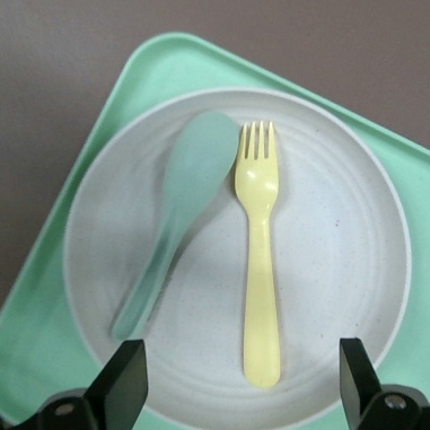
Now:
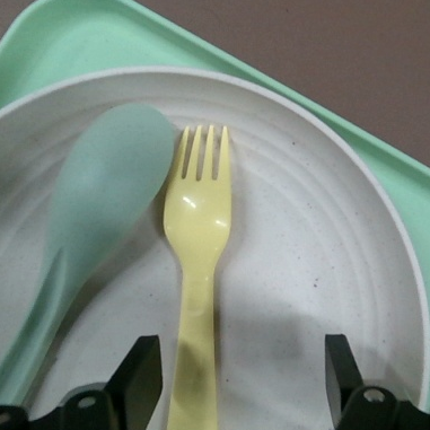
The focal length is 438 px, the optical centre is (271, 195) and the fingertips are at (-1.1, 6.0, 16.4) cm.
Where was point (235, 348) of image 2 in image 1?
[285, 268]
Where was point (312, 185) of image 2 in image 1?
[331, 158]
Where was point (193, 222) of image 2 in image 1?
[254, 187]
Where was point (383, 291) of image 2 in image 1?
[382, 226]
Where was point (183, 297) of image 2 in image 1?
[249, 237]
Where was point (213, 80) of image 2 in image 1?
[262, 93]
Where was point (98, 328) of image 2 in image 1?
[197, 258]
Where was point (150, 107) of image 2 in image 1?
[222, 113]
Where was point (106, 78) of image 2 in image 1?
[193, 97]
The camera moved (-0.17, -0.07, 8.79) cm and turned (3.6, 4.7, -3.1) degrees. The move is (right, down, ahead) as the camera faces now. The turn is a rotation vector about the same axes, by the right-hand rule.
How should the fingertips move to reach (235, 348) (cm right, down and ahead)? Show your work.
Same point in image 1: (285, 268)
Lens distortion: small
Corrected for the turn = (285, 268) rotated by (-3.6, -4.7, 3.1) degrees = (244, 296)
Disparity in y = 296 - 348 = -52 px
Pixels from centre = 296 - 195 = 101 px
Depth = (focal length * move down - pixels from centre * move ahead) / disparity = (438 * (-0.07) - 101 * 8.79) / (-52) = (-30.66 - 887.79) / (-52) = -918.45 / (-52) = 17.7 cm
Right of the camera = (x - centre x) * depth / focal length = (235 - 271) * 17.7 / 438 = -1.5 cm
Down from the camera = (y - centre y) * depth / focal length = (348 - 195) * 17.7 / 438 = 6.2 cm
Offset = (right, down, depth) - fingertips = (-1.5, 6.2, 17.7) - (-1.1, 6.0, 16.4) = (-0.4, 0.2, 1.3) cm
Between the fingers? maybe
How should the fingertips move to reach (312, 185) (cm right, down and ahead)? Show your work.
Same point in image 1: (331, 158)
Lens distortion: small
Corrected for the turn = (331, 158) rotated by (-3.6, -4.7, 3.1) degrees = (296, 188)
Disparity in x = 296 - 312 = -16 px
Pixels from centre = 296 - 271 = 25 px
Depth = (focal length * move right - pixels from centre * move ahead) / disparity = (438 * (-0.17) - 25 * 8.79) / (-16) = (-74.46 - 219.75) / (-16) = -294.21 / (-16) = 18.4 cm
Right of the camera = (x - centre x) * depth / focal length = (312 - 271) * 18.4 / 438 = 1.7 cm
Down from the camera = (y - centre y) * depth / focal length = (185 - 195) * 18.4 / 438 = -0.4 cm
Offset = (right, down, depth) - fingertips = (1.7, -0.4, 18.4) - (-1.1, 6.0, 16.4) = (2.8, -6.4, 2.0) cm
Between the fingers? no
